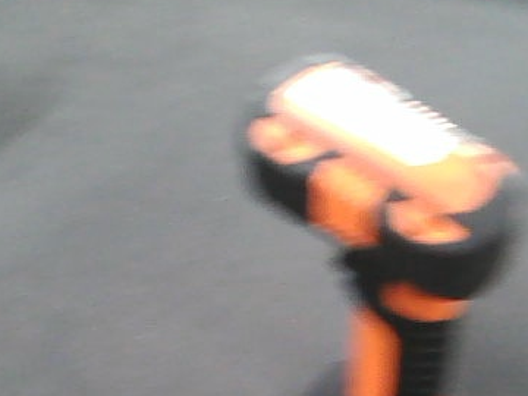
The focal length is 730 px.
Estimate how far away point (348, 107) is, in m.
0.262
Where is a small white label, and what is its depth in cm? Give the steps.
Pixel: (357, 103)
Opposite edges: (301, 77), (452, 150)
Apparent size = sqrt((452 - 301)^2 + (150 - 77)^2) = 168 px
Actual size ≈ 6.1 cm
Depth = focal length * actual size / apparent size = 730 * 6.1 / 168 = 26.5 cm
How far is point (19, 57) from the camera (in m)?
0.733
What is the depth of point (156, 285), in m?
0.477
